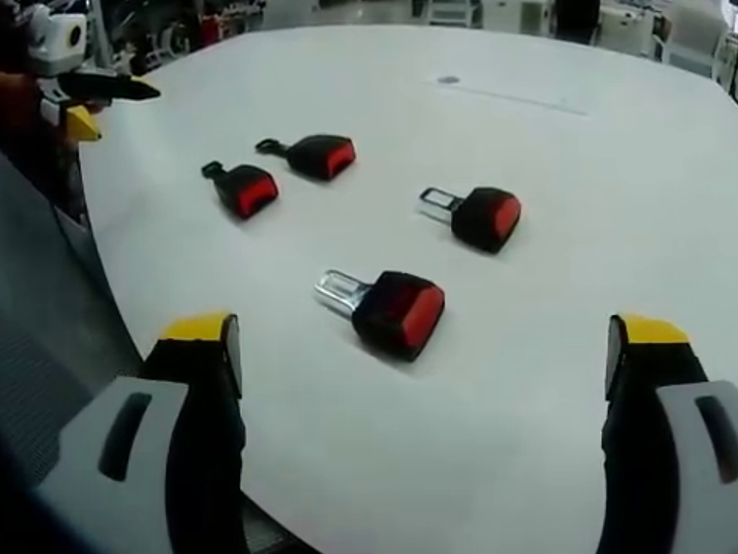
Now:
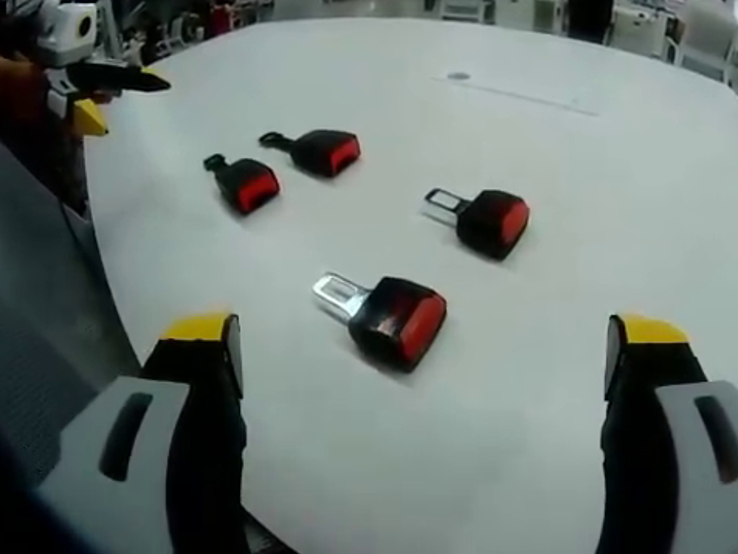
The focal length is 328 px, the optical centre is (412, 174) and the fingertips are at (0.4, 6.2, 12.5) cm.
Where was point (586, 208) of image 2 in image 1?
[577, 204]
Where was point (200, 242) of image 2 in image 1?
[199, 247]
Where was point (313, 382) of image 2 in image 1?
[317, 375]
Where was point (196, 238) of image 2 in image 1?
[194, 242]
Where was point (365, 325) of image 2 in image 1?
[366, 317]
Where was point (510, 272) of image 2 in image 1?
[505, 264]
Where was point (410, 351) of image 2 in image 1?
[411, 340]
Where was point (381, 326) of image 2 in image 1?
[383, 317]
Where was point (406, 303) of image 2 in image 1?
[407, 294]
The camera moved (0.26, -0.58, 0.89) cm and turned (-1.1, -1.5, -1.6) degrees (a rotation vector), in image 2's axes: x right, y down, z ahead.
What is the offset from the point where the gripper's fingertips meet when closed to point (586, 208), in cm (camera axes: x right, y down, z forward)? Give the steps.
In image 1: (577, 204)
Lens distortion: too large to triangulate
Depth: about 28.4 cm
Right of the camera: about 16.9 cm
Down from the camera: about 3.4 cm
Offset = (right, down, depth) - fingertips = (16.9, 3.4, 28.4) - (0.4, 6.2, 12.5) = (16.5, -2.8, 15.9) cm
If I closed now, would that point be between the fingertips? no
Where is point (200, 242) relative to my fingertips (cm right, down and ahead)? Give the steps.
In image 1: (199, 247)
Lens distortion: too large to triangulate
Depth: about 26.4 cm
Right of the camera: about -20.5 cm
Down from the camera: about 6.7 cm
Offset = (right, down, depth) - fingertips = (-20.5, 6.7, 26.4) - (0.4, 6.2, 12.5) = (-20.9, 0.5, 13.9) cm
If I closed now, would that point be between the fingertips? no
